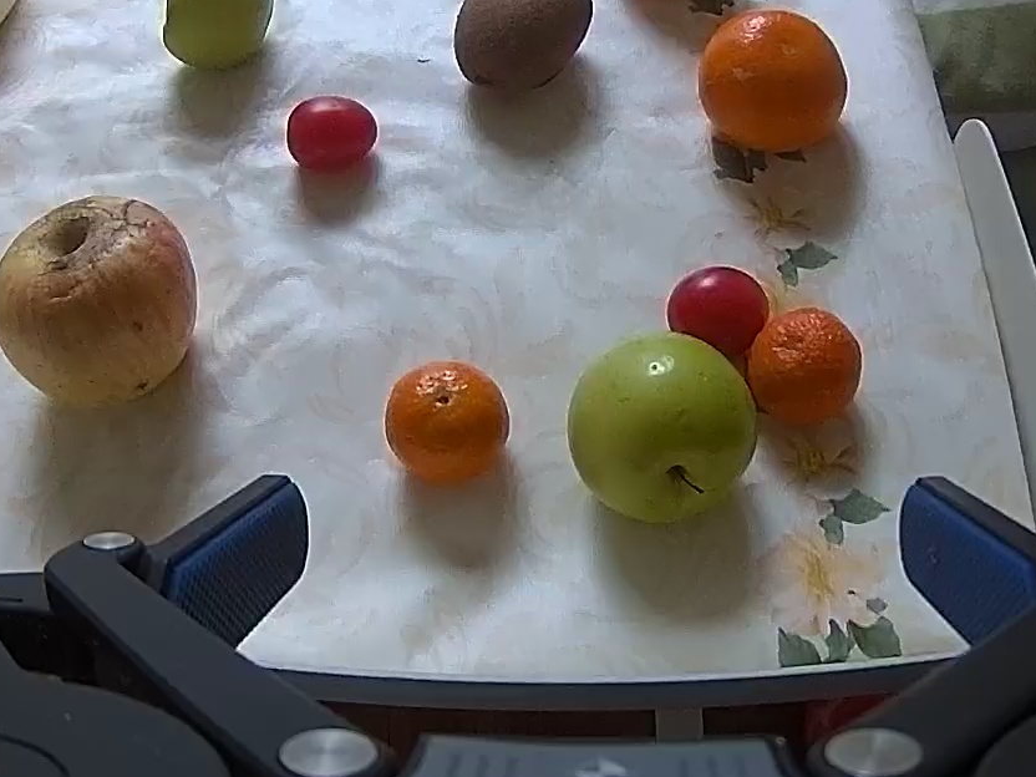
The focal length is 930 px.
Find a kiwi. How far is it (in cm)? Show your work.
Location: (524, 24)
Edge pixels: (457, 12), (583, 40)
Apparent size = sqrt((583 - 457)^2 + (40 - 12)^2) = 129 px
Actual size ≈ 5.1 cm
Depth = focal length * actual size / apparent size = 930 * 5.1 / 129 = 36.8 cm
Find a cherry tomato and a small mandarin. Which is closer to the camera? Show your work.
Cherry tomato: pixel (329, 131), depth ≈ 33.5 cm
Small mandarin: pixel (447, 421), depth ≈ 25.9 cm
Depths: 25.9 < 33.5
Answer: small mandarin
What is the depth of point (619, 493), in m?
0.25
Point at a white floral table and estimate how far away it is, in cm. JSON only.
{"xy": [460, 245], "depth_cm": 32.8}
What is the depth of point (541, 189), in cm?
34.3
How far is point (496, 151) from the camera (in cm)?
35.3
